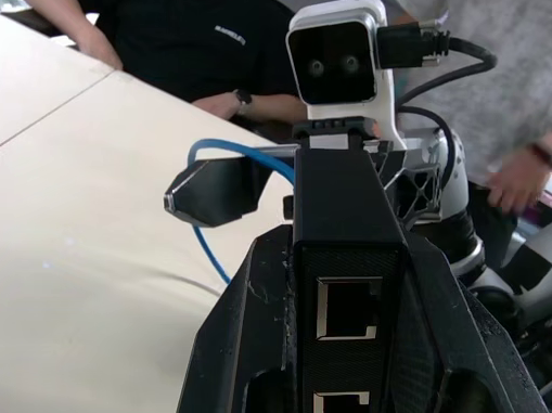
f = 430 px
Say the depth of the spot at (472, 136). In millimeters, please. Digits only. 912
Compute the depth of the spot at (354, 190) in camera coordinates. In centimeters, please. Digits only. 9.2
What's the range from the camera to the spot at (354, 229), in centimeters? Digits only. 7.7
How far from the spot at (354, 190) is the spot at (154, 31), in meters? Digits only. 1.051
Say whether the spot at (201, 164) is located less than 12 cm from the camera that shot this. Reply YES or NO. NO
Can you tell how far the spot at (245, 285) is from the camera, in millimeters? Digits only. 69
